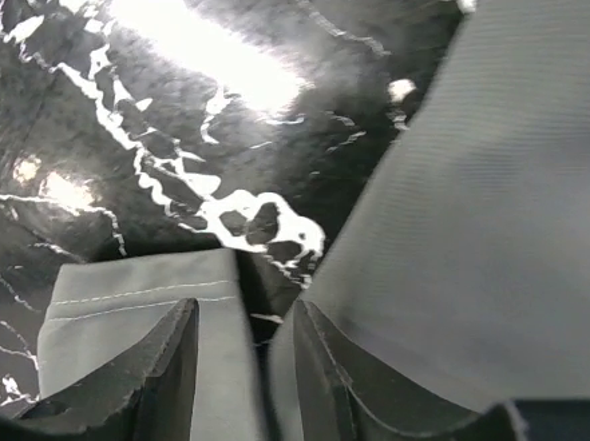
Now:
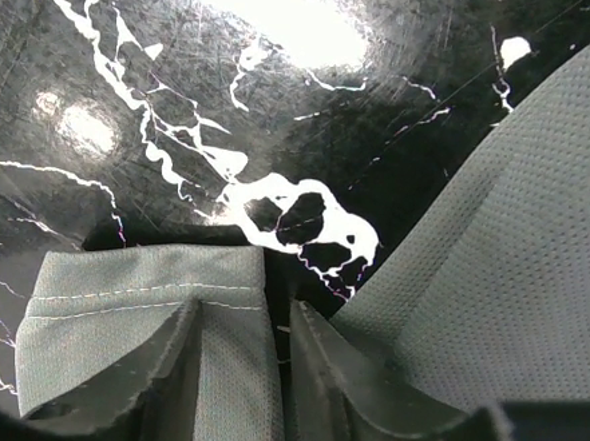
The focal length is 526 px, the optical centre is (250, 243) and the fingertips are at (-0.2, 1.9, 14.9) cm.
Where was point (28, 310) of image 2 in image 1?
[47, 314]
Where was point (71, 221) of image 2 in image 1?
[80, 241]
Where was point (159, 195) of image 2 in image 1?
[151, 215]
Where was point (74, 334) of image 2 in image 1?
[84, 333]
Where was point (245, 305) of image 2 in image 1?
[224, 297]
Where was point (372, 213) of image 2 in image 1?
[316, 214]
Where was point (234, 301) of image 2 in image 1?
[215, 295]
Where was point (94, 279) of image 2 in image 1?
[99, 285]
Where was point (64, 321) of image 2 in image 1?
[76, 321]
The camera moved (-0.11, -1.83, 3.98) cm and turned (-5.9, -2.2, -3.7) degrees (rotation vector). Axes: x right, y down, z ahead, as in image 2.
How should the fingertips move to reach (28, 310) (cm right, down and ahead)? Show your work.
Same point in image 1: (47, 314)
Lens distortion: small
Without the rotation = (47, 314) rotated by (5.9, 2.2, 3.7) degrees = (69, 247)
Parallax in y = 247 - 310 = -63 px
Pixels from centre = 247 - 243 = 4 px
Depth = (focal length * move down - pixels from centre * move ahead) / parallax = (526 * (-1.83) - 4 * 3.98) / (-63) = (-962.58 - 15.92) / (-63) = -978.5 / (-63) = 15.5 cm
Right of the camera = (x - centre x) * depth / focal length = (28 - 250) * 15.5 / 526 = -6.5 cm
Down from the camera = (y - centre y) * depth / focal length = (310 - 243) * 15.5 / 526 = 2.0 cm
Offset = (right, down, depth) - fingertips = (-6.5, 2.0, 15.5) - (-0.2, 1.9, 14.9) = (-6.3, 0.1, 0.6) cm
Between the fingers? no
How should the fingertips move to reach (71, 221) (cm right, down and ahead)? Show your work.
Same point in image 1: (80, 241)
Lens distortion: small
Without the rotation = (80, 241) rotated by (5.9, 2.2, 3.7) degrees = (103, 177)
Parallax in y = 177 - 221 = -44 px
Pixels from centre = 177 - 243 = -66 px
Depth = (focal length * move down - pixels from centre * move ahead) / parallax = (526 * (-1.83) - (-66) * 3.98) / (-44) = (-962.58 - (-262.68)) / (-44) = -699.9 / (-44) = 15.9 cm
Right of the camera = (x - centre x) * depth / focal length = (71 - 250) * 15.9 / 526 = -5.4 cm
Down from the camera = (y - centre y) * depth / focal length = (221 - 243) * 15.9 / 526 = -0.7 cm
Offset = (right, down, depth) - fingertips = (-5.4, -0.7, 15.9) - (-0.2, 1.9, 14.9) = (-5.2, -2.6, 1.0) cm
Between the fingers? no
